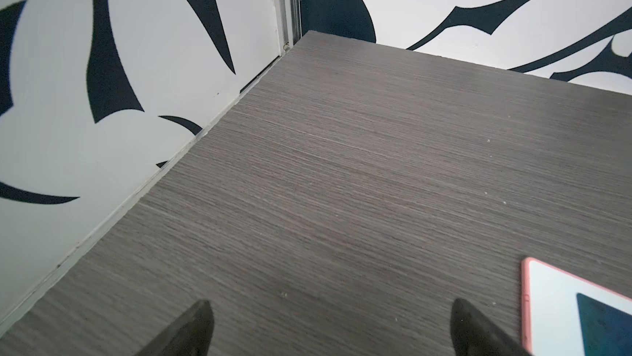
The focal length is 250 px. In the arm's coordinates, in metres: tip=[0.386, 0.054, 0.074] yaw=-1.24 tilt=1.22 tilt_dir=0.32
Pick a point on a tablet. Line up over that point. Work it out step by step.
Tablet: at (598, 337)
Spot straight below the gripper: (320, 349)
Error right in the image ≈ 0.164 m
Error up in the image ≈ 0.006 m
Image right, in the arm's axes = (cos(yaw), sin(yaw)) = (cos(-1.24), sin(-1.24)) = (0.325, -0.946)
Image up, in the arm's axes = (-sin(yaw), cos(yaw)) = (0.946, 0.325)
Move = error right * image right + error up * image up = 0.164 * (0.325, -0.946) + 0.006 * (0.946, 0.325) = (0.059, -0.153) m
Goal = tip + move = (0.386, 0.054) + (0.059, -0.153) = (0.445, -0.099) m
Distance to move = sqrt(0.059^2 + (-0.153)^2) = 0.164 m
Lined up to begin with (within 0.02 m)? 0.164 >= 0.02, so no
